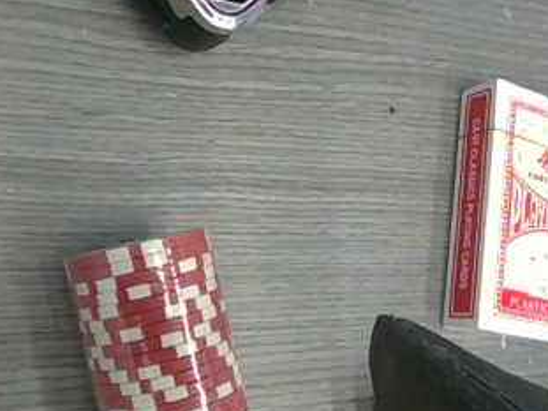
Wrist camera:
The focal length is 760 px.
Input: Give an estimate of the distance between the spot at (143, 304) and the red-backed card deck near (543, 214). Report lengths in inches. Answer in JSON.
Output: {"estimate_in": 6.7}
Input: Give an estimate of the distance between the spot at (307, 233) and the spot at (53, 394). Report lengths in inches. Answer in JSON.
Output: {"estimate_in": 3.9}
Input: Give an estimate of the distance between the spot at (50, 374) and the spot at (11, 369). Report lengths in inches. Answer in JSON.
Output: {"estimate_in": 0.4}
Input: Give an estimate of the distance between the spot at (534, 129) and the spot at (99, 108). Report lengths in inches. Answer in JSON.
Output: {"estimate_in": 6.4}
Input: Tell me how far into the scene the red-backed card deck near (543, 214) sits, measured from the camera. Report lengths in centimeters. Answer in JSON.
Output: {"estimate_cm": 29.4}
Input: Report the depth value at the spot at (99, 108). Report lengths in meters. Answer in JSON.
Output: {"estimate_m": 0.225}
